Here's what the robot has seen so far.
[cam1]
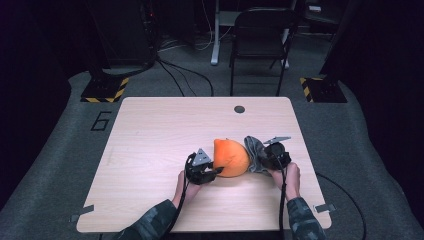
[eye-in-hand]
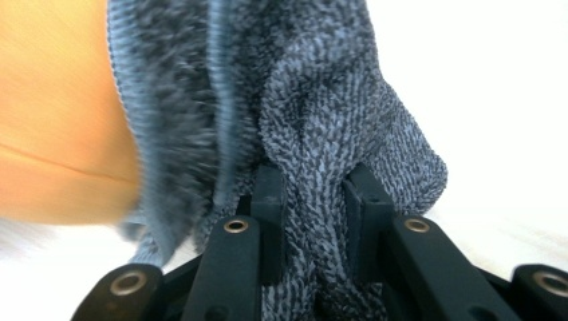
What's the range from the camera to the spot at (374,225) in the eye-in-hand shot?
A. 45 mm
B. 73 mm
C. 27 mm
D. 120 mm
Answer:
B.
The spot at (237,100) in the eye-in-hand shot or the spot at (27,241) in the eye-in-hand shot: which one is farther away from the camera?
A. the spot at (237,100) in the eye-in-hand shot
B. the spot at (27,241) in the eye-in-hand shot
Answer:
B.
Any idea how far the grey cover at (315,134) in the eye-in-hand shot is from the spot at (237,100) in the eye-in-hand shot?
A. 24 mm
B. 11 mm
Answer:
A.
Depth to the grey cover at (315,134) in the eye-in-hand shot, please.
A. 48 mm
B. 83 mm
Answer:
B.
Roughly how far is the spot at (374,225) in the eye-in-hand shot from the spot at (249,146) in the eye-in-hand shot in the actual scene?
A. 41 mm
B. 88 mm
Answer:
A.
